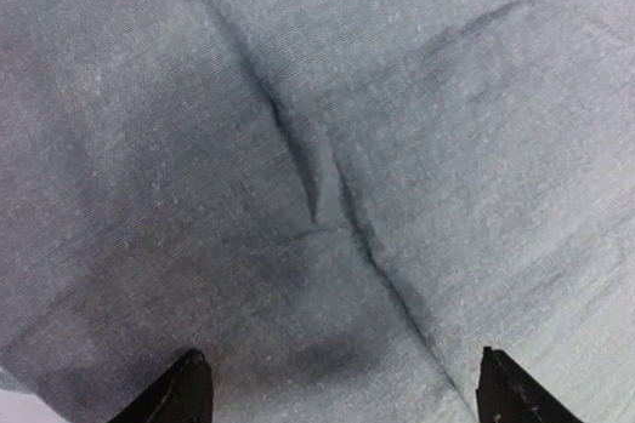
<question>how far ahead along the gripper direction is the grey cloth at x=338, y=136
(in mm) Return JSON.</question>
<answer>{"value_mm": 28}</answer>
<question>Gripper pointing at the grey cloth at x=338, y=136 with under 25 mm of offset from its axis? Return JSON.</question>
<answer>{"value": false}</answer>
